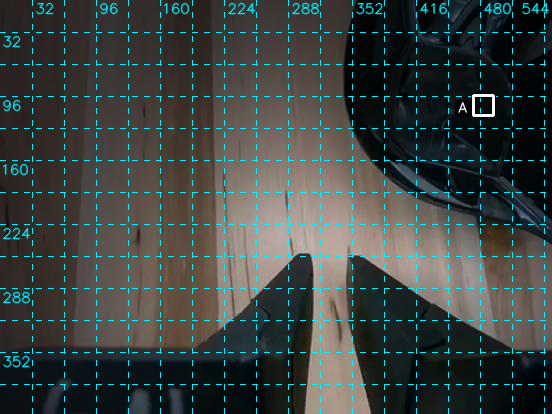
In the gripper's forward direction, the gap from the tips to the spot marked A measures 0.027 metres.
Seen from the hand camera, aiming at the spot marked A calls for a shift up.
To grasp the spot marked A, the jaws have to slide right.
